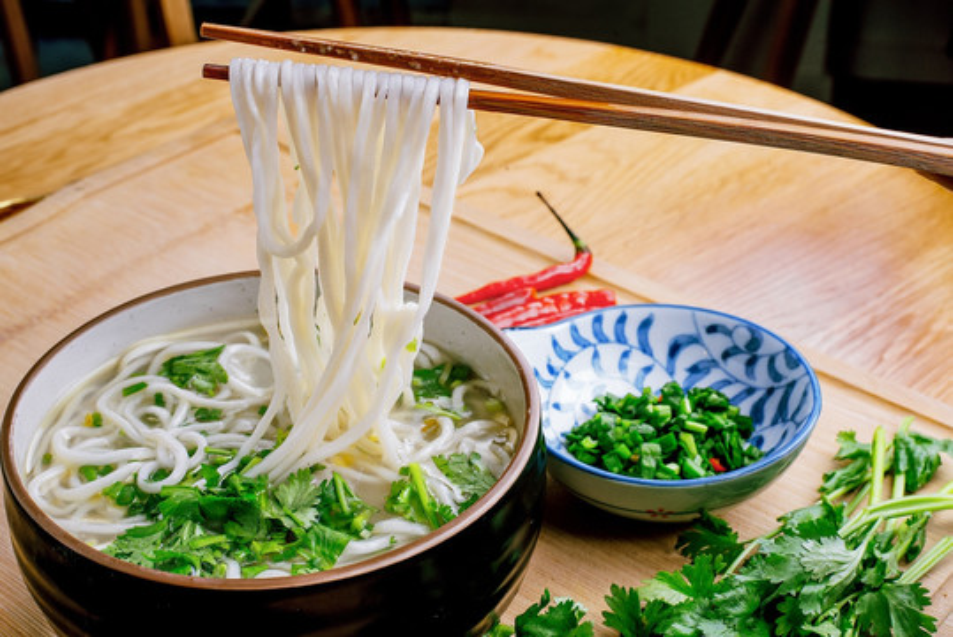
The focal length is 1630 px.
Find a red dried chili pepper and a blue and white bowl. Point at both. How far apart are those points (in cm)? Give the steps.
Red dried chili pepper: at (540, 276), depth: about 75.2 cm
Blue and white bowl: at (653, 365), depth: about 69.7 cm
Difference across the image: about 6.0 cm
Depth difference = 75.2 - 69.7 = 5.5 cm
Distance = sqrt(difference across the image^2 + depth difference^2) = sqrt(6.0^2 + 5.5^2) = 8.1 cm
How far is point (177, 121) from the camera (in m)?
0.888
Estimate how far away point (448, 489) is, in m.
0.564
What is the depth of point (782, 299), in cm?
74.8
